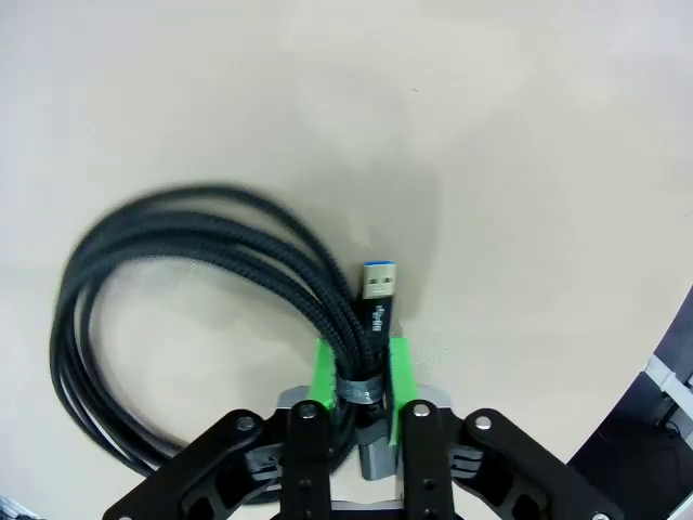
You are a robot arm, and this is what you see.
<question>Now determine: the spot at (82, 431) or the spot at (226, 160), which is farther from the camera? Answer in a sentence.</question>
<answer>The spot at (82, 431) sits farther back.</answer>
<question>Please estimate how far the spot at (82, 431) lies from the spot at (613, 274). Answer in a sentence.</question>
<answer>The distance is about 283mm.</answer>
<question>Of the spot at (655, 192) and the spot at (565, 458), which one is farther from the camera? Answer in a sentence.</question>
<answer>It would be the spot at (565, 458).</answer>
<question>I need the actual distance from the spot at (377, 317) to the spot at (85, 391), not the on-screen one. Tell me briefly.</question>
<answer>Close to 142mm.</answer>
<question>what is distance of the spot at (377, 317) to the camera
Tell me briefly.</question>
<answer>Roughly 143mm.</answer>
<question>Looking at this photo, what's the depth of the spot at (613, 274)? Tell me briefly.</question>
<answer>Depth: 152mm.</answer>
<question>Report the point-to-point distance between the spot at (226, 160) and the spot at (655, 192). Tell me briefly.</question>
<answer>184mm or so.</answer>
